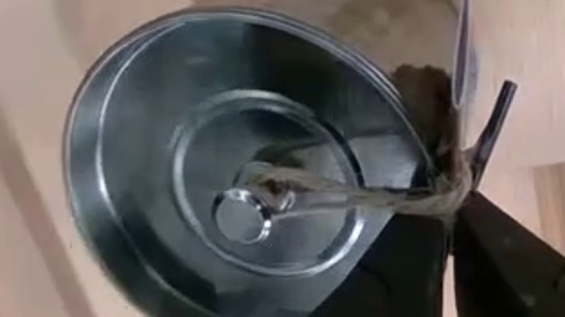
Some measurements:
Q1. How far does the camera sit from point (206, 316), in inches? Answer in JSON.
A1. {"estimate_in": 5.4}

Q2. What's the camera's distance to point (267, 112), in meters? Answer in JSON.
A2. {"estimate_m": 0.119}

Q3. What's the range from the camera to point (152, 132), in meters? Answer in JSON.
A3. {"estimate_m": 0.127}

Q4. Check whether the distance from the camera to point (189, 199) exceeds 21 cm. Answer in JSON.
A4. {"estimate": false}

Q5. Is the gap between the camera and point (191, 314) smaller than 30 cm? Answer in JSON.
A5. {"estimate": true}

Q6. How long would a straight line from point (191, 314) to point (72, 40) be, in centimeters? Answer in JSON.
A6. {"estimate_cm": 12.4}

